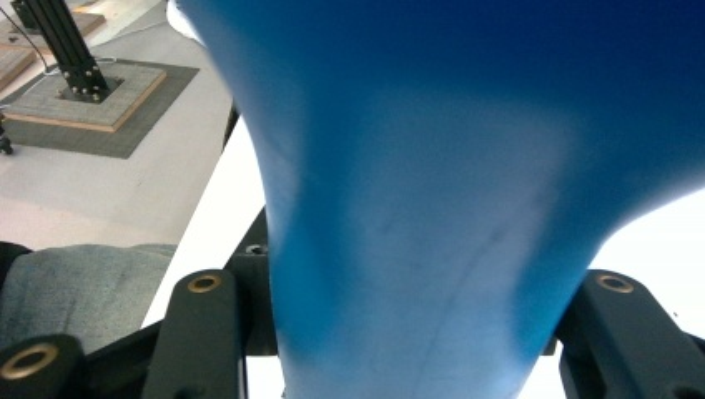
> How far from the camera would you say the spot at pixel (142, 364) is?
About 6.6 centimetres.
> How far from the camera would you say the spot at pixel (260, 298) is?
About 8.0 centimetres.
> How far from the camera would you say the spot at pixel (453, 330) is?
About 6.4 centimetres.
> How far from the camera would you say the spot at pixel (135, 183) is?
About 119.7 centimetres.
